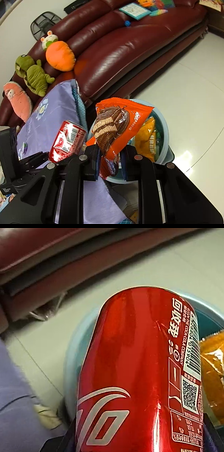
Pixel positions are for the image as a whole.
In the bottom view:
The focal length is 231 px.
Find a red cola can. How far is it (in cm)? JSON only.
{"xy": [139, 381], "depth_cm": 8.7}
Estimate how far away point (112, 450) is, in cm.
7.7
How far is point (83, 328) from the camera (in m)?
0.24
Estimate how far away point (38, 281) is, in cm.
50.4
